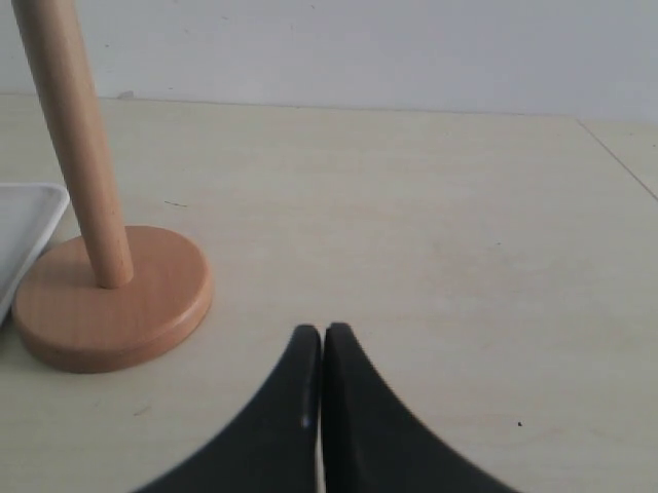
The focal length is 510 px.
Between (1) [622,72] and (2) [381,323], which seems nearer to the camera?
(2) [381,323]

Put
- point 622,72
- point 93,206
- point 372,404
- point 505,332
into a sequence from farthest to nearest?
point 622,72, point 505,332, point 93,206, point 372,404

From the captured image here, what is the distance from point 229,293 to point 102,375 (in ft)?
0.325

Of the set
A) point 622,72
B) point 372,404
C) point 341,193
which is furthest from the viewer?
point 622,72

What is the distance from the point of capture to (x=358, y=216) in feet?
1.525

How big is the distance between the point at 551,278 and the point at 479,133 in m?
0.270

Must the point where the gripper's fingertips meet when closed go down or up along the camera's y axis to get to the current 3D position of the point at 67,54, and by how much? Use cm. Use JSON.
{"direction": "up", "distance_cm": 11.5}

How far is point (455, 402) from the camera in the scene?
307 mm

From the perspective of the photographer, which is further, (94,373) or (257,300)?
(257,300)

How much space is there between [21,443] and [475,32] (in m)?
0.588

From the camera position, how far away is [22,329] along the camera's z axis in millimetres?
318

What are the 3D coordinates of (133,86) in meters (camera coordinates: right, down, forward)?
(-0.247, -0.177, 0.650)

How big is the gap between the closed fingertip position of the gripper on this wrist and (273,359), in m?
0.215

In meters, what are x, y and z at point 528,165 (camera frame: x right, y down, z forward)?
(0.222, -0.066, 0.561)

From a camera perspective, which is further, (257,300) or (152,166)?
(152,166)

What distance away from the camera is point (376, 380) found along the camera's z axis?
9.2 centimetres

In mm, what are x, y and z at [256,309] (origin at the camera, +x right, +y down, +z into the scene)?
(-51, 60, 361)

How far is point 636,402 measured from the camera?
313mm

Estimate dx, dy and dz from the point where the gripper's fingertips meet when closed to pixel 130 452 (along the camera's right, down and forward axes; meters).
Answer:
(-0.104, 0.089, 0.152)

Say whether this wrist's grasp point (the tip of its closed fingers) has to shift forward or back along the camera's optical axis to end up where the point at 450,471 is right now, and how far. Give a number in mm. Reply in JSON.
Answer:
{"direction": "back", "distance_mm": 56}

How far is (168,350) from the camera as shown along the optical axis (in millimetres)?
328

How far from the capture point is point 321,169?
53.1 centimetres

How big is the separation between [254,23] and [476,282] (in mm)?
405

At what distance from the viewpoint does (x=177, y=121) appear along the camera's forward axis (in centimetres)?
61.0

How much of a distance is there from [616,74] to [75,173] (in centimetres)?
63.0

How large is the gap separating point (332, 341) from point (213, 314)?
26.4 cm

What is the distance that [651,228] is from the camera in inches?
18.55
